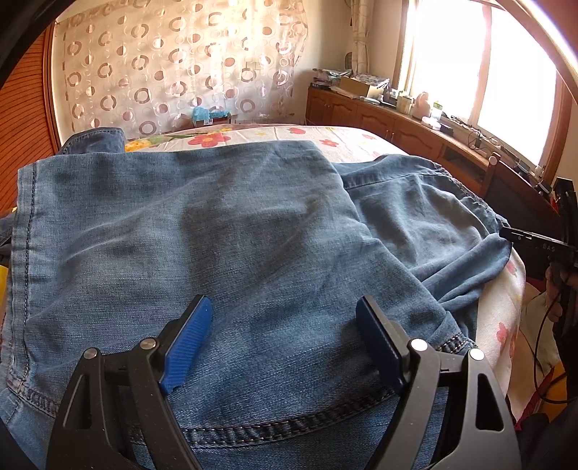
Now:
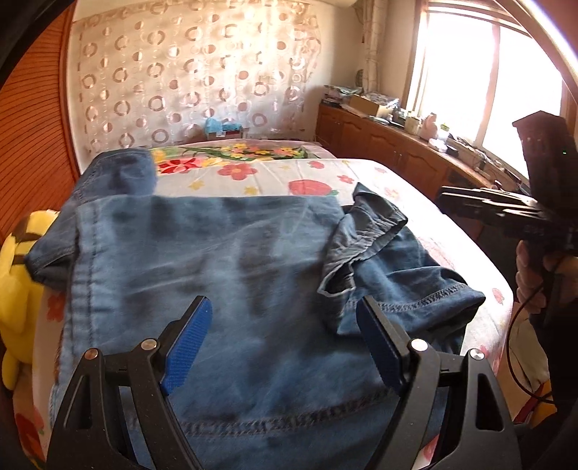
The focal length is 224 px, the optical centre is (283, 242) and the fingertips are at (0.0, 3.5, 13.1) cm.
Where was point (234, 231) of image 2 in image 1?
[181, 186]
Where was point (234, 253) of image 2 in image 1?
[176, 212]
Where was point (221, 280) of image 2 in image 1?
[158, 241]
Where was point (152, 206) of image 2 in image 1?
[94, 164]
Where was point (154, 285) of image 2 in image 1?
[85, 249]
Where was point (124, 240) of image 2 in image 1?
[65, 203]
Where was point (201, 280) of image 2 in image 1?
[133, 239]
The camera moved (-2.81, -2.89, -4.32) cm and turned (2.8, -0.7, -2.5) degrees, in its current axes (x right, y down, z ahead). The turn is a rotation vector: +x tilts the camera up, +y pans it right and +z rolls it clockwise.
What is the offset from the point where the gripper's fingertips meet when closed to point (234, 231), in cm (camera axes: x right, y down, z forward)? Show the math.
Same point in image 1: (181, 186)
Lens distortion: too large to triangulate
Estimated depth ≈ 19.5 cm
Right of the camera = (x - centre x) × depth / focal length = (234 - 283) × 19.5 / 224 = -4.3 cm
Down from the camera = (y - centre y) × depth / focal length = (231 - 242) × 19.5 / 224 = -1.0 cm
From the fingertips = (right, down, depth) - fingertips = (-4.3, -1.0, 19.5) - (0.0, 3.5, 13.1) = (-4.3, -4.5, 6.4) cm
Between the fingers? no
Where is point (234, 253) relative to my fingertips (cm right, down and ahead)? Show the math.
Same point in image 1: (176, 212)
Lens distortion: too large to triangulate
Estimated depth ≈ 18.0 cm
Right of the camera = (x - centre x) × depth / focal length = (234 - 283) × 18.0 / 224 = -3.9 cm
Down from the camera = (y - centre y) × depth / focal length = (253 - 242) × 18.0 / 224 = 0.9 cm
From the fingertips = (right, down, depth) - fingertips = (-3.9, 0.9, 18.0) - (0.0, 3.5, 13.1) = (-3.9, -2.6, 4.9) cm
Between the fingers? no
